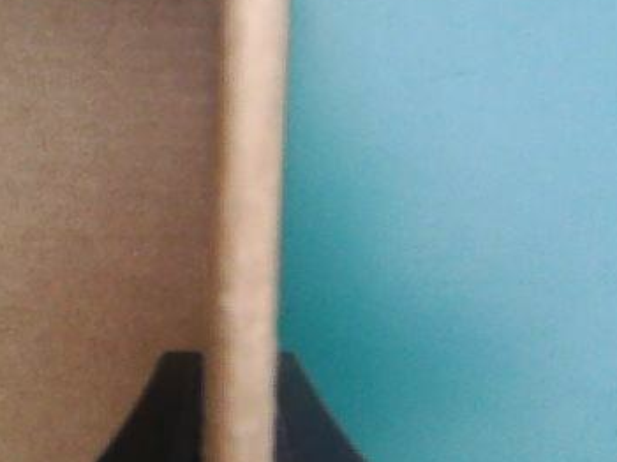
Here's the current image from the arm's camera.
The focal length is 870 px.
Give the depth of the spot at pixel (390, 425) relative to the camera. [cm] 18.9 centimetres
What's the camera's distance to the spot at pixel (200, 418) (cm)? 9.8 centimetres
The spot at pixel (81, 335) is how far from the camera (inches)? 6.8 inches
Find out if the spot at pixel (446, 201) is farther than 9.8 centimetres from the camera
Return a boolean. true
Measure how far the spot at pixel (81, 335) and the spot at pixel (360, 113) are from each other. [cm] 7.3 centimetres
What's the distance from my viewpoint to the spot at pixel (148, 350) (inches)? 6.9 inches
